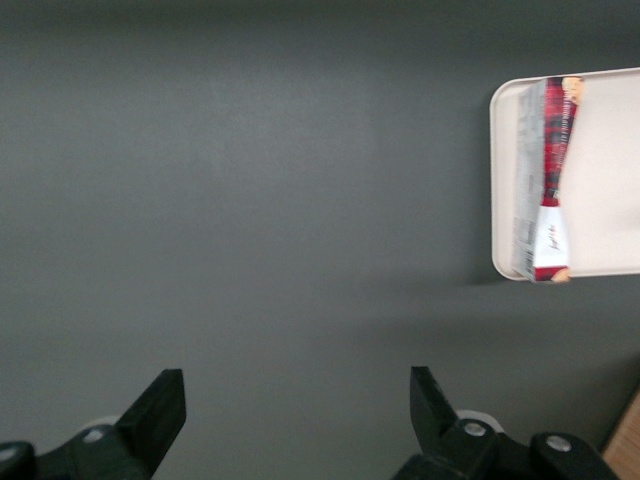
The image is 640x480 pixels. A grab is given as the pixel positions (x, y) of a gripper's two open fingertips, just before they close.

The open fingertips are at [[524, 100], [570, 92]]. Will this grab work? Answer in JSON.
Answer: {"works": false, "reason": "off_balance"}

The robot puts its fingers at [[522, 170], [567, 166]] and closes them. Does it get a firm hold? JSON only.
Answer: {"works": true}

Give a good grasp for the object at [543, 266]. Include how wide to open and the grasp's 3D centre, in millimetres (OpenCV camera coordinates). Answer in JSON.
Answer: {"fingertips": [[518, 184], [569, 178]], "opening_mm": 59, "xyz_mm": [266, -77, 465]}

